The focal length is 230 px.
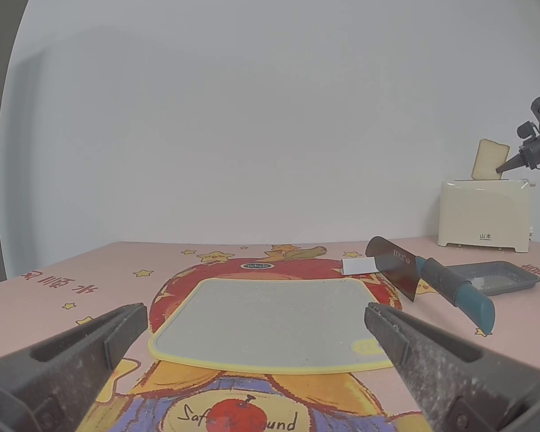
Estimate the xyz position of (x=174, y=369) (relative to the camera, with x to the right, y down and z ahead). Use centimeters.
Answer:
(-8.1, 13.8, 17.5)

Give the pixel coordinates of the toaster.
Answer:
(484, 212)

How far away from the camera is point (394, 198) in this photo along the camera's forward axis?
61.0 centimetres

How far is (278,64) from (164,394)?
0.71 metres

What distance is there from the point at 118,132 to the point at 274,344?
0.70 meters

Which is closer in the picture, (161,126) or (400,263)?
(400,263)

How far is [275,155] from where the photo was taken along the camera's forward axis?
0.60m

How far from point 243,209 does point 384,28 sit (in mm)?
701

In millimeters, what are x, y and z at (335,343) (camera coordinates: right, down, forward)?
(66, 126, 212)

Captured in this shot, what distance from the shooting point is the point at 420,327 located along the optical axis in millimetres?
74

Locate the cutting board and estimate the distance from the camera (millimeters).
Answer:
(267, 312), 279 millimeters

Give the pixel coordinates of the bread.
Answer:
(490, 159)

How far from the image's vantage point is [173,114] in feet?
1.90

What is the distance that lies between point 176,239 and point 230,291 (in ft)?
1.17

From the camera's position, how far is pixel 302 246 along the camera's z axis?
23.31 inches

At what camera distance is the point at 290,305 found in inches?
11.56

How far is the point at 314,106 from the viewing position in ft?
1.91

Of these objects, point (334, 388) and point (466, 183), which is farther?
point (466, 183)

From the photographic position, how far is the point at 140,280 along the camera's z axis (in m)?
0.36
